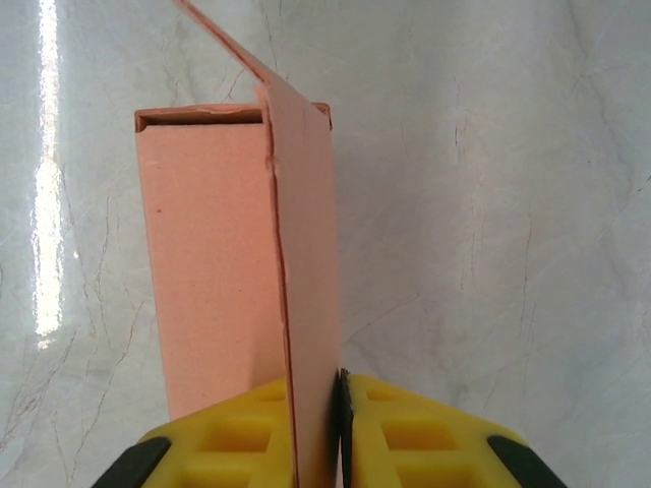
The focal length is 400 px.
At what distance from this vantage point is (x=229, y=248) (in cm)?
8.3

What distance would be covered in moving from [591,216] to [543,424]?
12.4cm

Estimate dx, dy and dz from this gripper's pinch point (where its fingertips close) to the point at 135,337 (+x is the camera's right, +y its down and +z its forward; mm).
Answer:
(-89, 8, 96)

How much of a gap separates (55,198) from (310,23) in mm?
135

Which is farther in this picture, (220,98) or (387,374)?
(387,374)

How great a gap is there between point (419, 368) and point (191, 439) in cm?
17.1

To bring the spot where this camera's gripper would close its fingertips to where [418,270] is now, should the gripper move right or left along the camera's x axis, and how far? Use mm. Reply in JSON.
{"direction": "right", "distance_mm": 48}

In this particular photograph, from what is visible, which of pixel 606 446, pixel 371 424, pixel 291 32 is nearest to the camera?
pixel 371 424

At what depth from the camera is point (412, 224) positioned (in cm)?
19.8

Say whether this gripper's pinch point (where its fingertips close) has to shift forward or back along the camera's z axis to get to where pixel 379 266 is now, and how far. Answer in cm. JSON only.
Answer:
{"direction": "forward", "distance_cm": 10.7}

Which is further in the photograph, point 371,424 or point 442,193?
point 442,193

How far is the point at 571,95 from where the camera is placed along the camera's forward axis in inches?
7.78

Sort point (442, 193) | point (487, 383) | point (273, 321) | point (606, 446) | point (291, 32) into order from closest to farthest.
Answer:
point (273, 321), point (291, 32), point (442, 193), point (487, 383), point (606, 446)

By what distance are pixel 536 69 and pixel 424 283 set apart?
118 millimetres

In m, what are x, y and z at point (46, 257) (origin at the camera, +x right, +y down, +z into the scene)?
(-0.122, 0.005, 0.176)

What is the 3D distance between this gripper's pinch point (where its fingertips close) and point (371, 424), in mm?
28

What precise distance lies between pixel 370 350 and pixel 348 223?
0.223ft

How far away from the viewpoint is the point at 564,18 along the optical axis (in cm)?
19.0

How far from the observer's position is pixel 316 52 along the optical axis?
177 millimetres

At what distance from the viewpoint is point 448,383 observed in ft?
0.714

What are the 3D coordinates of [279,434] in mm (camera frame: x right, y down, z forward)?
(-7, 31, 64)

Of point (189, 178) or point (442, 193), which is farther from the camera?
point (442, 193)

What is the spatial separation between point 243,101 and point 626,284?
228mm

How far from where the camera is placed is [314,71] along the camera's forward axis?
0.178 meters

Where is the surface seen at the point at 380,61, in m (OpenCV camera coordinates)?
(0.027, -0.084, 0.182)

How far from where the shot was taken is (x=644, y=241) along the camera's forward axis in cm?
21.9

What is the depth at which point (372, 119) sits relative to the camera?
186mm
